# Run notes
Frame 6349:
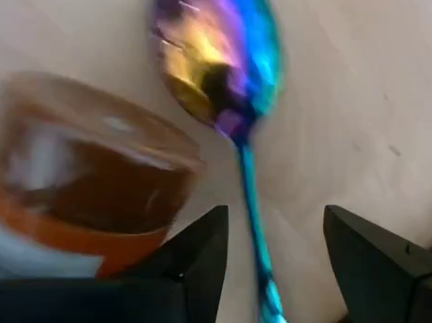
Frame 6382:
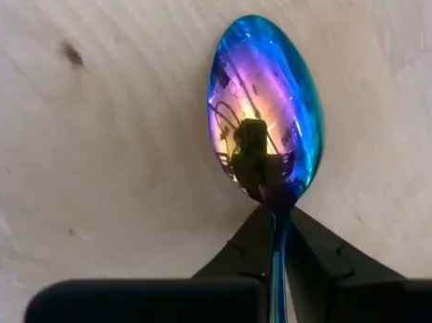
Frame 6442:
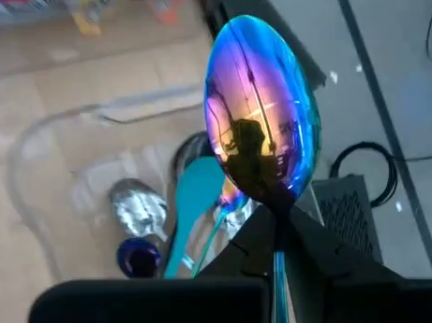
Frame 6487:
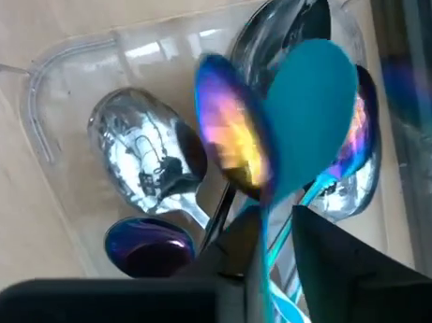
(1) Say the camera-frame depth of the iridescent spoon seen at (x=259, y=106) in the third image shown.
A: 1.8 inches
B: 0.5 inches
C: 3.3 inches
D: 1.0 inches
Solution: C
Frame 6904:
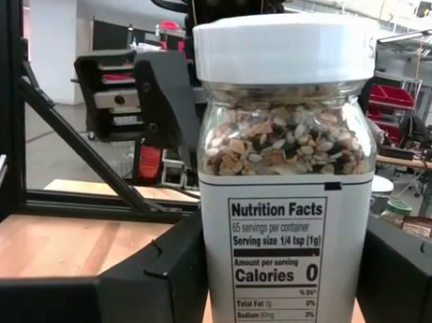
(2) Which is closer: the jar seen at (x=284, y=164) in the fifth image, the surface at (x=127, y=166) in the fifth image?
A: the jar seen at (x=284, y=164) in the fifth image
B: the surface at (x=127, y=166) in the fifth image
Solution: A
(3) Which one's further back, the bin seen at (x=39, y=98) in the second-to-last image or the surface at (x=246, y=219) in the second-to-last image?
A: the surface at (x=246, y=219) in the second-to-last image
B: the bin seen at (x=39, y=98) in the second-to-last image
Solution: B
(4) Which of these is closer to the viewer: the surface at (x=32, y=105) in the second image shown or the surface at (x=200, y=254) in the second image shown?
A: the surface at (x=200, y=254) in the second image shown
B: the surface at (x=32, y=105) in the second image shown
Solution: B
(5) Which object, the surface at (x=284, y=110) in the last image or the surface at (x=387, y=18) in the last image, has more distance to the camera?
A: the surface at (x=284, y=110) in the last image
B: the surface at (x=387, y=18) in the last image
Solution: B
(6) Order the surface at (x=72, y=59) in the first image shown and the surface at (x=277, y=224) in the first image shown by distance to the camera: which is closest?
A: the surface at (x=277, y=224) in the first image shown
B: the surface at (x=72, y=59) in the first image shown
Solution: B
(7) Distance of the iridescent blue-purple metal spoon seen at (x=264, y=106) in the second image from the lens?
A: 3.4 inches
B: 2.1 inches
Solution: A
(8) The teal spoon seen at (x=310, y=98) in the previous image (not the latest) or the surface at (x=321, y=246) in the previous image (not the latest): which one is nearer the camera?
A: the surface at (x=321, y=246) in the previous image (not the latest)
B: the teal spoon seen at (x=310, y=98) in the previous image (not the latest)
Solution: A
